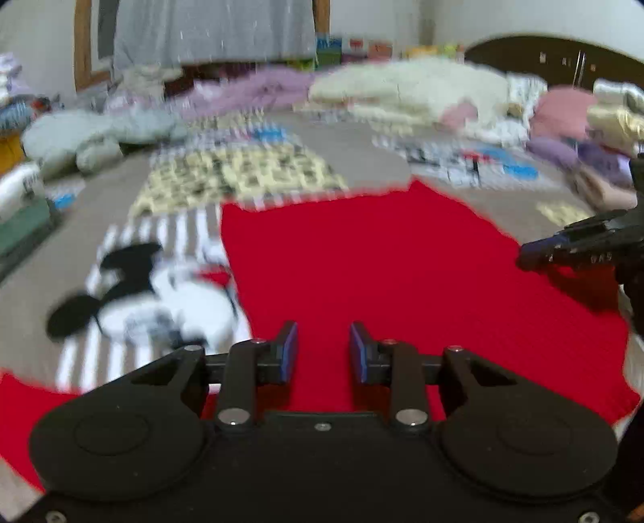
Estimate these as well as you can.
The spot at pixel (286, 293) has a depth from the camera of 22 centimeters.
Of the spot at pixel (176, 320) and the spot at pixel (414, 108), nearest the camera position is the spot at pixel (176, 320).
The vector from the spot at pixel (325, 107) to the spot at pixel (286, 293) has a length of 110 centimeters.
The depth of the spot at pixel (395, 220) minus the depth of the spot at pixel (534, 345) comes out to 13 centimeters.
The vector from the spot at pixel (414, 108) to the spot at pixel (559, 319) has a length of 91 centimeters.
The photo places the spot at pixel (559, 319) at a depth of 19 centimeters.
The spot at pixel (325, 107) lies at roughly 110 centimeters from the camera.
